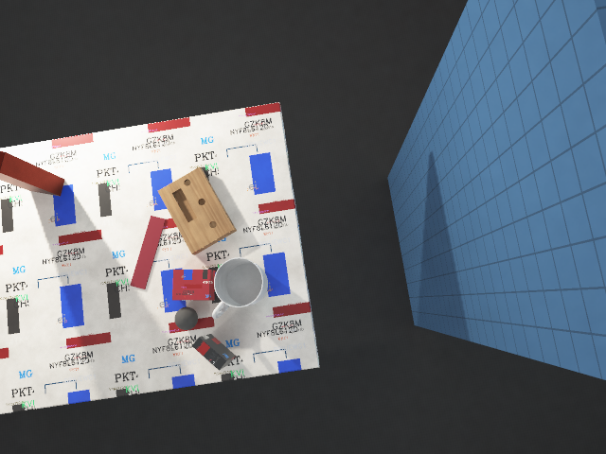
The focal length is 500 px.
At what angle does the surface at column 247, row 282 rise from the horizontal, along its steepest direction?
approx. 0°

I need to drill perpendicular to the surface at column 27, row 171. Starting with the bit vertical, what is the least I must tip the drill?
approx. 90°

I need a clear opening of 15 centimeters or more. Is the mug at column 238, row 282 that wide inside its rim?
no

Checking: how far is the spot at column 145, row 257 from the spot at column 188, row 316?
approx. 15 centimeters

